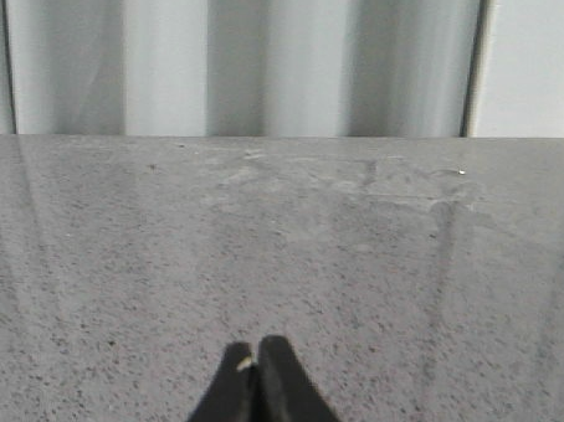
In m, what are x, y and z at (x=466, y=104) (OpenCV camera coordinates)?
(0.212, -0.122, 0.719)

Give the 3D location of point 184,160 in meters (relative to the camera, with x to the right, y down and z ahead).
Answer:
(-0.103, -0.053, 0.643)

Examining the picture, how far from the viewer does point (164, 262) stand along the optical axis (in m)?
0.436

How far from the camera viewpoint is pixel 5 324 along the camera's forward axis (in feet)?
1.183

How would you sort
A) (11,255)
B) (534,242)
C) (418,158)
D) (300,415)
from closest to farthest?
(300,415), (11,255), (534,242), (418,158)

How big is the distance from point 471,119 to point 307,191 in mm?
262

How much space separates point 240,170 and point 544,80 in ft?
1.166

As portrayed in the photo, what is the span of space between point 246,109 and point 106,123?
17.0 cm

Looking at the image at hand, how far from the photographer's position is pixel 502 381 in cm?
32.6

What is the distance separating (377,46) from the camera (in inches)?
27.11

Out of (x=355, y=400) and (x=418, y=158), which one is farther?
(x=418, y=158)

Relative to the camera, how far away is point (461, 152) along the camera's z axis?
0.683 m

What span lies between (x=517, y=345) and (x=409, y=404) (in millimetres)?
88

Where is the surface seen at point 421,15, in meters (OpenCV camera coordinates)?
(0.150, -0.211, 0.676)

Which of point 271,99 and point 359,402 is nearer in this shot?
point 359,402

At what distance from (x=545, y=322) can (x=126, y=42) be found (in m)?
0.522

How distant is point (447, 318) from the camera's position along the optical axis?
0.380 m

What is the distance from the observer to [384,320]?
0.375 meters

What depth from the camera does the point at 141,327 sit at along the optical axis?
0.361m

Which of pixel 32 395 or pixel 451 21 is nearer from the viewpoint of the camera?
pixel 32 395

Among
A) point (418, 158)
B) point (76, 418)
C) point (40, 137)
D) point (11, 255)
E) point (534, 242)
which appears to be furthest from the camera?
point (40, 137)

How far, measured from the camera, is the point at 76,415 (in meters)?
0.292

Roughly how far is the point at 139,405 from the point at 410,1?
53.1 centimetres
